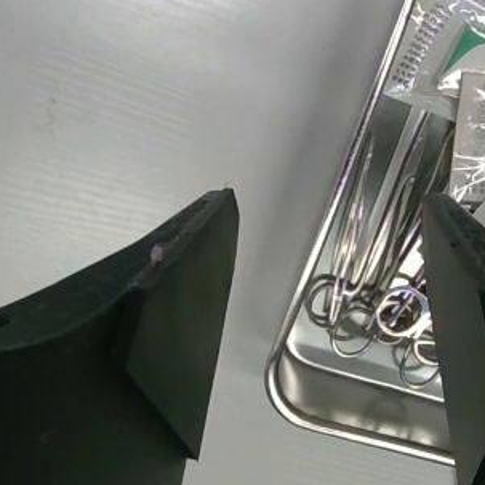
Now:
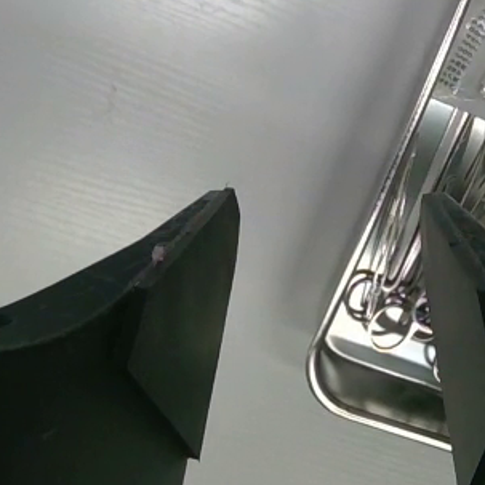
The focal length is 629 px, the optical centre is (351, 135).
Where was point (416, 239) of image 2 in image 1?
[379, 241]
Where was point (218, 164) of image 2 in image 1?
[167, 173]
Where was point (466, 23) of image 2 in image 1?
[417, 17]
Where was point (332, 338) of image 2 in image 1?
[294, 345]
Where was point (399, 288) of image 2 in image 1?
[362, 292]
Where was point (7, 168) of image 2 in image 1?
out of view
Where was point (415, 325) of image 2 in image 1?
[380, 329]
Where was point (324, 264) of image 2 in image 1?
[283, 270]
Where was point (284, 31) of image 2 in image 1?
[228, 32]
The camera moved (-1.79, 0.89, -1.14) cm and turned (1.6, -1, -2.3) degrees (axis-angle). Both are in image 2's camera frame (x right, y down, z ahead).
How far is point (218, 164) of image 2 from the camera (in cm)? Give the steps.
Match in image 1: (167, 173)
Lens distortion: small
Without the rotation = (167, 173) rotated by (-1.6, 1, 2.3) degrees = (177, 183)
Parallax in x = 177 - 218 = -41 px
Pixels from centre = 177 - 351 = -174 px
Depth = (focal length · move right - pixels from centre · move ahead) / parallax = (629 · (-1.79) - (-174) · (-1.14)) / (-41) = (-1125.91 - 198.36) / (-41) = -1324.27 / (-41) = 32.3 cm
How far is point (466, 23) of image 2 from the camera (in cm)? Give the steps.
Match in image 1: (417, 17)
Lens distortion: small
Without the rotation = (417, 17) rotated by (-1.6, 1, 2.3) degrees = (432, 38)
Parallax in x = 432 - 466 = -34 px
Pixels from centre = 432 - 351 = 81 px
Depth = (focal length · move right - pixels from centre · move ahead) / parallax = (629 · (-1.79) - 81 · (-1.14)) / (-34) = (-1125.91 - (-92.34)) / (-34) = -1033.57 / (-34) = 30.4 cm
